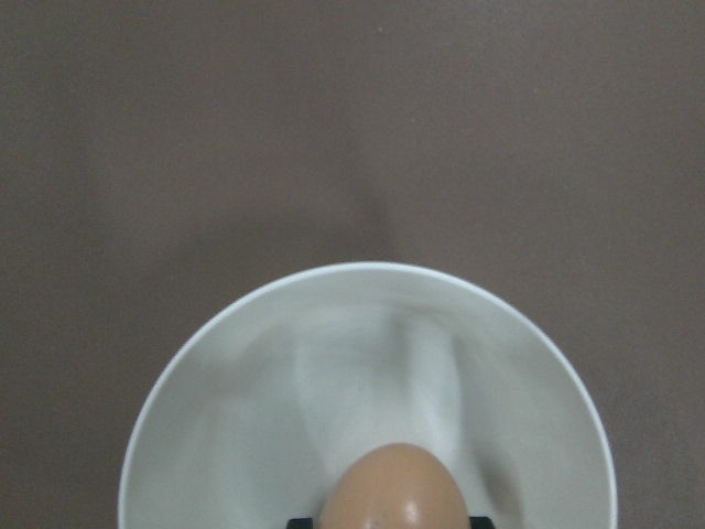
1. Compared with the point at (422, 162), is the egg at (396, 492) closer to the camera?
yes
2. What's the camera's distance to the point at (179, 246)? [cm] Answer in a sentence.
I'd estimate 16.7 centimetres.
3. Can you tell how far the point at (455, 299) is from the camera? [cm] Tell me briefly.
Approximately 15.7 centimetres.
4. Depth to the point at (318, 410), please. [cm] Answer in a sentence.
The point at (318, 410) sits about 16.5 centimetres away.
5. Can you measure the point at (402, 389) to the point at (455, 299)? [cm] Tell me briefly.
3.4 centimetres
